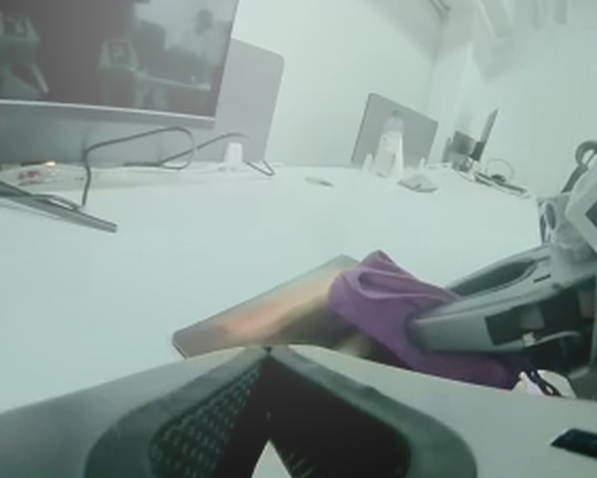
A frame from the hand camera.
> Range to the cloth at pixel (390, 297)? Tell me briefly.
That's 8.6 inches.
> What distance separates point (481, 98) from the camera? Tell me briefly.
About 91.3 inches.
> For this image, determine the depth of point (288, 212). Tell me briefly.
Around 18.8 inches.
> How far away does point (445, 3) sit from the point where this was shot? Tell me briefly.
Around 61.6 inches.
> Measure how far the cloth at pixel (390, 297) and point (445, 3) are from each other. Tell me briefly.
Roughly 84.9 inches.
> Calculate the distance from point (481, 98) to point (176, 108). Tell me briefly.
108.9 inches or so.
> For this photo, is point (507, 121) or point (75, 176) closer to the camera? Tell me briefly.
It's point (75, 176).
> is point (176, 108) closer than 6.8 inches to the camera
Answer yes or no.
no
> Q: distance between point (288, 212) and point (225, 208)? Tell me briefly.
My estimate is 3.9 inches.
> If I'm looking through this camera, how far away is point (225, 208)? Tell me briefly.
Approximately 16.9 inches.
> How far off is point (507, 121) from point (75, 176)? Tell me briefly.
Roughly 116.5 inches.
